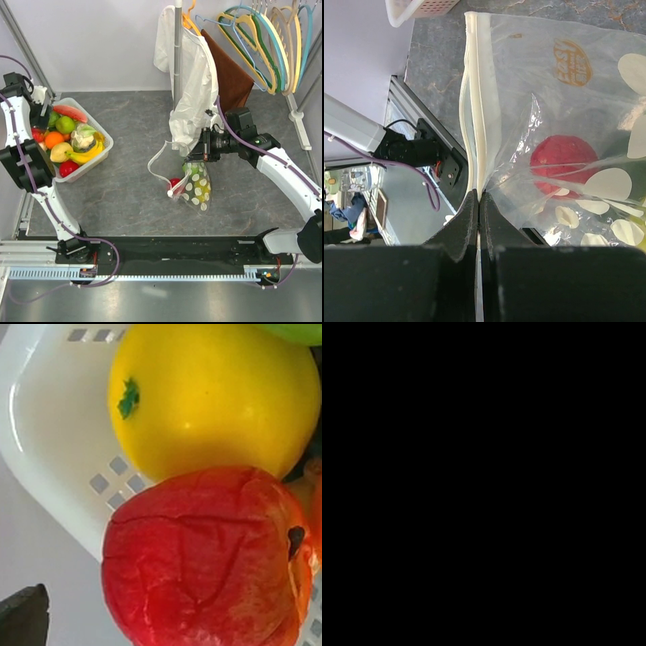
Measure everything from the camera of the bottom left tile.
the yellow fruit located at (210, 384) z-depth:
17.1cm.
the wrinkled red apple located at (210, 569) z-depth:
14.0cm.
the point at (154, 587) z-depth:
14.6cm.
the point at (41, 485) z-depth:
20.1cm.
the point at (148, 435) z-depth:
18.7cm.
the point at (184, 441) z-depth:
17.9cm.
